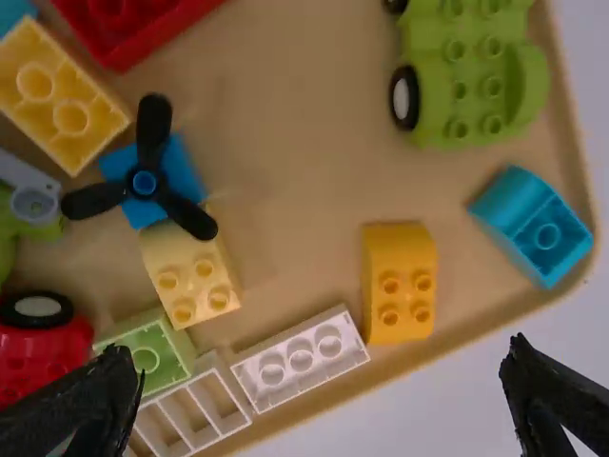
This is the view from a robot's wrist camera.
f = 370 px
Query: Which way should the yellow brick @ 49,97 be pushed to move it toward the nearest side edge of the photo, right or left?
Result: left
Query: Treating the image as a 2D array with row 0 at the bottom, is the black propeller in a higher-numbered row than the pale yellow block @ 188,270?
Result: yes
Query: In the camera image, is it false that the blue block @ 520,211 isn't on the pale yellow block @ 188,270's right?
Result: yes
Query: To move the black propeller off the picture by the shortest route, should it be slid left or right?
Result: left
Query: Facing the camera, which way do I nudge the yellow brick @ 49,97 so it gets nearer the black propeller, my left or right?
Result: left
Query: Taking min over x of the image's centre point and the blue block @ 520,211, which would be picked, the object or the centre?
Result: the centre
